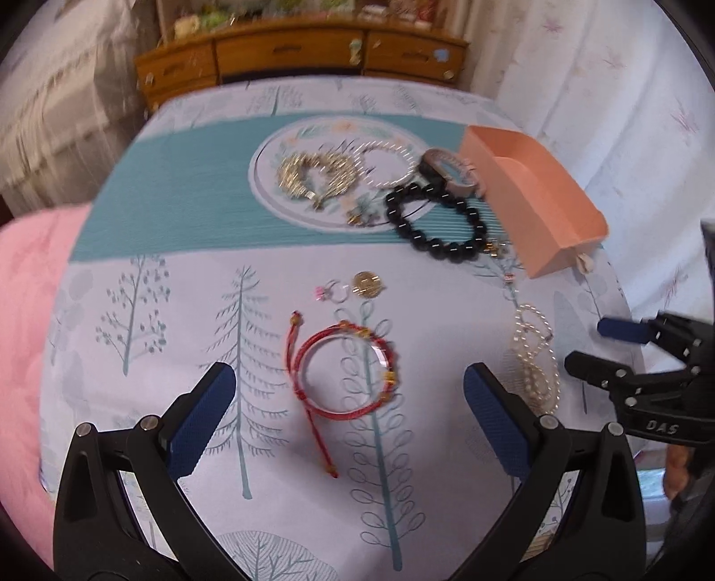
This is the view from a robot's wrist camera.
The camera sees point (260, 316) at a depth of 0.181 metres.
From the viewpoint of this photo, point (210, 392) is 0.084 metres away.
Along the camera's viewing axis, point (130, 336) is 0.161 metres out.
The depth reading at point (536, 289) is 0.209 metres.
